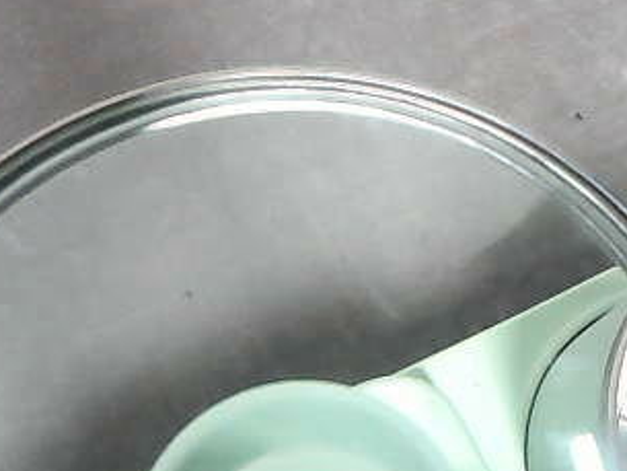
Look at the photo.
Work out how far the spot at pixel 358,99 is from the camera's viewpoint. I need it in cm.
approximately 16.0 cm

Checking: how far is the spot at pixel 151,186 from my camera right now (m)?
approximately 0.466 m

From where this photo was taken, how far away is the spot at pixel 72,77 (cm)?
approximately 48.2 cm

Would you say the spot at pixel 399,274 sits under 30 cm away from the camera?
no

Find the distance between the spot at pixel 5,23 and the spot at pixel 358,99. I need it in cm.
approximately 37.7 cm

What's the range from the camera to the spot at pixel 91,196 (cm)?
approximately 46.1 cm

